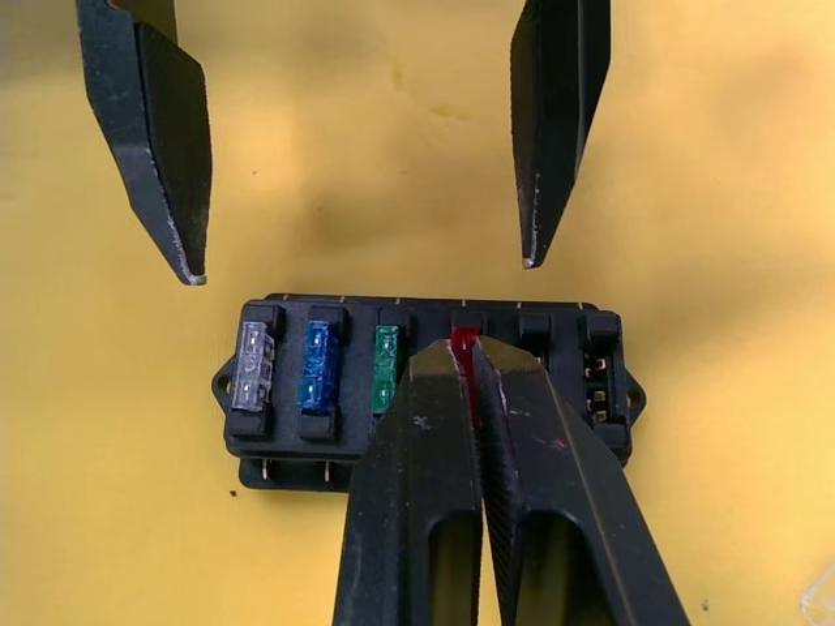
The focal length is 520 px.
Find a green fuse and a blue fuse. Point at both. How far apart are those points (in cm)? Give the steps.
Green fuse: at (386, 338), depth: about 11.4 cm
Blue fuse: at (317, 390), depth: about 11.0 cm
Offset in the image plane: about 1.8 cm
Depth offset = 11.4 - 11.0 = 0.4 cm
Straight-line distance = sqrt(offset in the image plane^2 + depth offset^2) = sqrt(1.8^2 + 0.4^2) = 1.8 cm
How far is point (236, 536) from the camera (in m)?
0.129
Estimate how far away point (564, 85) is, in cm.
9.9
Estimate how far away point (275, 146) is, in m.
0.167
